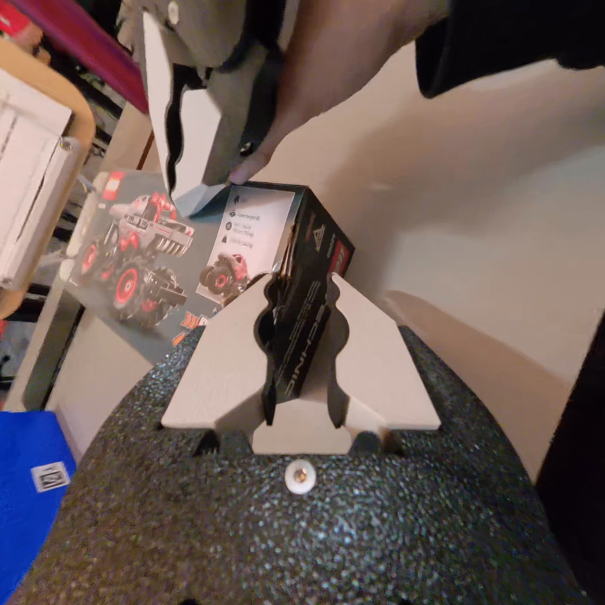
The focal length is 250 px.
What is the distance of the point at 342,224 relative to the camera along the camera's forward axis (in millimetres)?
228

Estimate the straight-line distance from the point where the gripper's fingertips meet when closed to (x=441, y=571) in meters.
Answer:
0.128

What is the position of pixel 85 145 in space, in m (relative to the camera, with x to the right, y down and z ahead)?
(-0.294, -0.213, 0.344)

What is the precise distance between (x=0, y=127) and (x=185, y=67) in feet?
1.214

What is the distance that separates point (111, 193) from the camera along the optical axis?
26.0cm

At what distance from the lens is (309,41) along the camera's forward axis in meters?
0.097

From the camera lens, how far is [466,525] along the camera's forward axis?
0.144ft

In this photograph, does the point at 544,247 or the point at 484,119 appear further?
the point at 484,119

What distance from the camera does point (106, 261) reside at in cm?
23.7

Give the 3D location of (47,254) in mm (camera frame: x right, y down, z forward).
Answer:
(-434, -82, 432)

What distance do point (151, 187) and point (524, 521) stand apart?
0.286m

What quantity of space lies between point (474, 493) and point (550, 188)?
199mm

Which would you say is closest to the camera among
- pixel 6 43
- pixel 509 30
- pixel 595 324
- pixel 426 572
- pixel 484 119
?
pixel 426 572

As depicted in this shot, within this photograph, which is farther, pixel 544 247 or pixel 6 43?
pixel 6 43

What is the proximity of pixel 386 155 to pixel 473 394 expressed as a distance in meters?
0.216

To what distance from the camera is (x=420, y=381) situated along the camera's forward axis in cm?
7.4

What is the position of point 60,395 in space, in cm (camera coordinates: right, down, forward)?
(-39.9, 15.4, 41.9)

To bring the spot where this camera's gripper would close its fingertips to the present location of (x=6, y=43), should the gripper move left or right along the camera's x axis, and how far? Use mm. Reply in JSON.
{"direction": "left", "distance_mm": 341}

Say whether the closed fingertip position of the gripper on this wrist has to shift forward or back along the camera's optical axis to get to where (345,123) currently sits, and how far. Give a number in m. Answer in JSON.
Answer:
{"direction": "forward", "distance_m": 0.095}

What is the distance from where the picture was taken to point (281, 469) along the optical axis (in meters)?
0.051

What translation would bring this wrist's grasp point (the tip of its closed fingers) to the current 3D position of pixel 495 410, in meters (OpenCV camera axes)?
(0.117, 0.080, 0.001)

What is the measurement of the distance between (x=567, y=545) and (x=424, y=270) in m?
0.165

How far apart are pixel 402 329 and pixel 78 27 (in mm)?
597

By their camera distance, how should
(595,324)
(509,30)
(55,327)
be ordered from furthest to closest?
(55,327)
(595,324)
(509,30)

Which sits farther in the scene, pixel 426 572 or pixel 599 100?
pixel 599 100

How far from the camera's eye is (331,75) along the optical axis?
0.105 meters

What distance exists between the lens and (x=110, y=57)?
393mm
